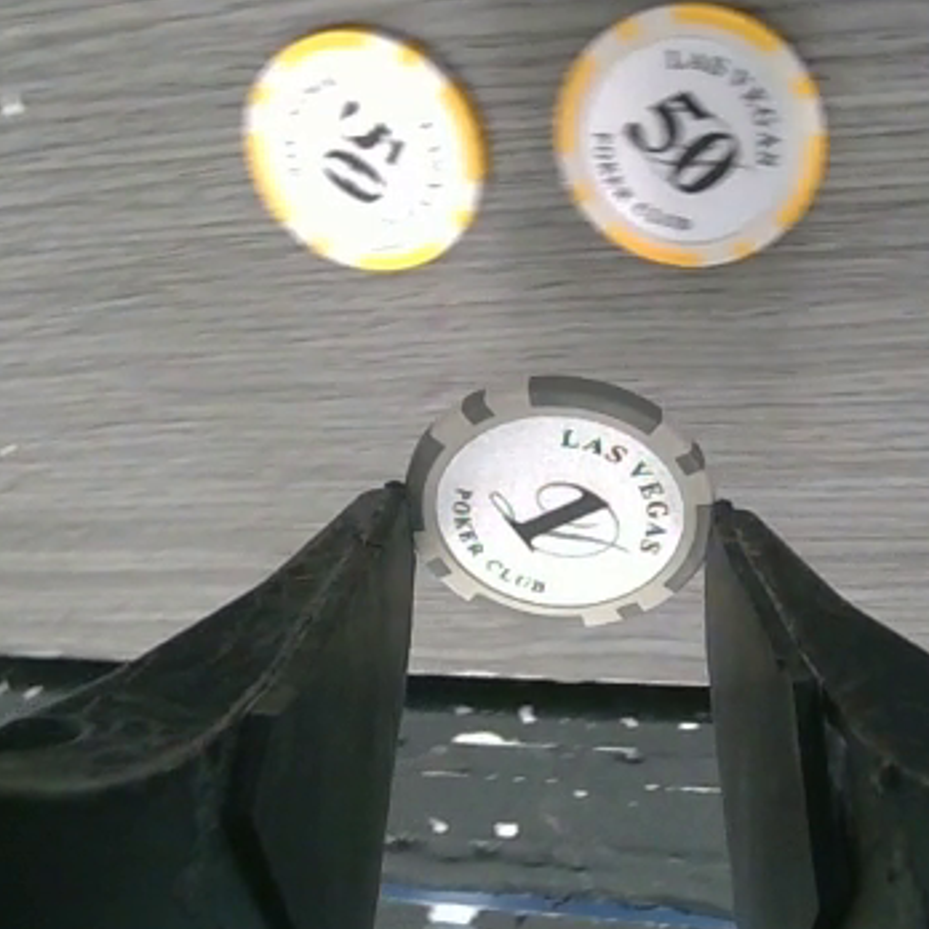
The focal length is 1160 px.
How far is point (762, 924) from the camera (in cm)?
11.0
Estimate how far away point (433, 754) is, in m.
0.26
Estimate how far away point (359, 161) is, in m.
0.19
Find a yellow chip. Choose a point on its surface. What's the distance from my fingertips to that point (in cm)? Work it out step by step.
Where the fingertips would meet: at (556, 526), depth ≈ 14.9 cm
Yellow chip: at (364, 153), depth ≈ 18.5 cm
Forward = object depth − fingertip depth = 18.5 − 14.9 = 3.6 cm
Right of the fingertips ≈ -3.2 cm
Down from the fingertips ≈ -5.6 cm
Straight-line distance = √(forward² + right² + down²) = √(3.6² + (-3.2)² + (-5.6)²) = 7.4 cm
